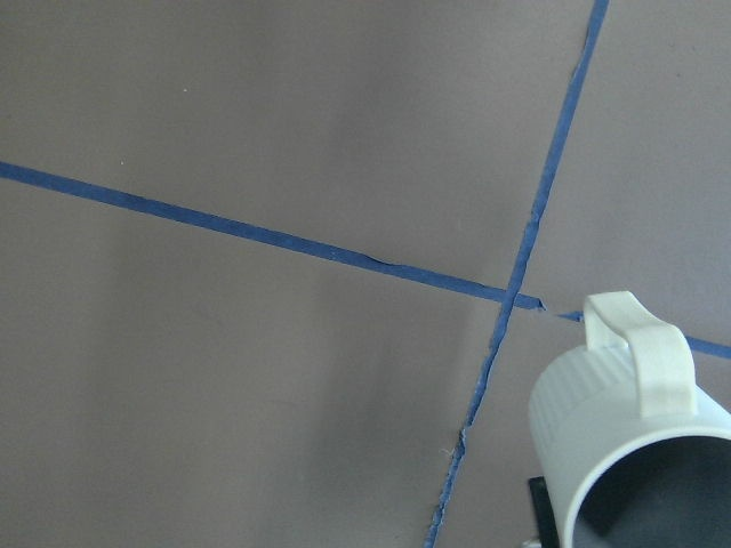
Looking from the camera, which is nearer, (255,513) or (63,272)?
(63,272)

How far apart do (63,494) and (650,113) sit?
49.8 cm

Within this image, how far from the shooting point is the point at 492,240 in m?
0.382

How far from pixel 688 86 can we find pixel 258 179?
313mm

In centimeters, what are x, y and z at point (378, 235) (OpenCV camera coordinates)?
(0.9, -2.9, 37.0)

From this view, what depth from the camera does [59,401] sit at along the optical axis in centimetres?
36.2

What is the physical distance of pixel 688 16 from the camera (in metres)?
0.371

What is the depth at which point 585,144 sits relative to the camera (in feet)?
1.241

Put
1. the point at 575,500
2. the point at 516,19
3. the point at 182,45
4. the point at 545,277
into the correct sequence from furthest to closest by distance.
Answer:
the point at 545,277 → the point at 516,19 → the point at 182,45 → the point at 575,500

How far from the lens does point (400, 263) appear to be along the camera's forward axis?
376 millimetres

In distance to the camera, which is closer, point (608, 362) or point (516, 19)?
point (608, 362)

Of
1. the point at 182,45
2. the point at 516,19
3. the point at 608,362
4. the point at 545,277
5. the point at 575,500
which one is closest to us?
the point at 575,500

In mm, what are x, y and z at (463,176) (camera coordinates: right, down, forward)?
(68, -70, 371)

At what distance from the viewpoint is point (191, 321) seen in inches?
14.33

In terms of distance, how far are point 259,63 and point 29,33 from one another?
0.139m

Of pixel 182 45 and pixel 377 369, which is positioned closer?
pixel 182 45

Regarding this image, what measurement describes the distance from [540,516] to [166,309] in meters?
0.262

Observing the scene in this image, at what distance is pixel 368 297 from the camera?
14.85 inches

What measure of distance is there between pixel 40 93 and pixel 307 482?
31.8 cm

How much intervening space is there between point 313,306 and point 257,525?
172mm

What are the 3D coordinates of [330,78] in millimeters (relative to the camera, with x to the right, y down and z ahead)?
(-23, -130, 348)

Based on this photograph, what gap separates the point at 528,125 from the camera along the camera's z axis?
1.215 ft

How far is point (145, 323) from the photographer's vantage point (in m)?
0.361
